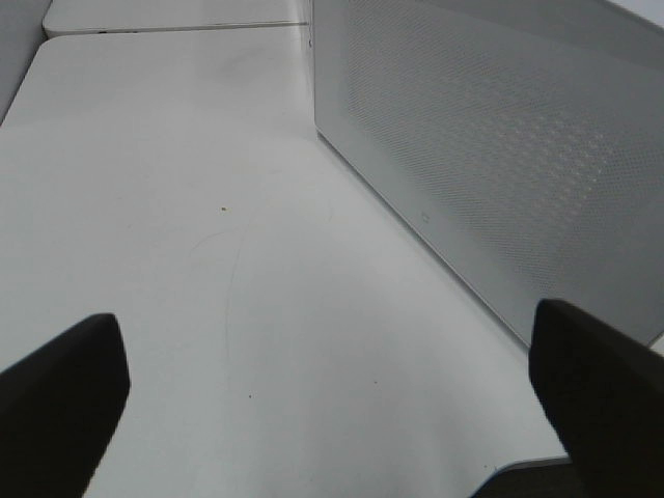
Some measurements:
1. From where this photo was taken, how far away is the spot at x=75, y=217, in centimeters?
47.5 cm
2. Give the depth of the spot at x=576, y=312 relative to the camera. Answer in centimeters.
11.1 cm
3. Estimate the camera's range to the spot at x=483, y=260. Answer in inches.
14.9 in
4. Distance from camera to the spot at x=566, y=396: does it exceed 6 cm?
Yes
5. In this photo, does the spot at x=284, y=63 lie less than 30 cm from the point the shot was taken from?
No
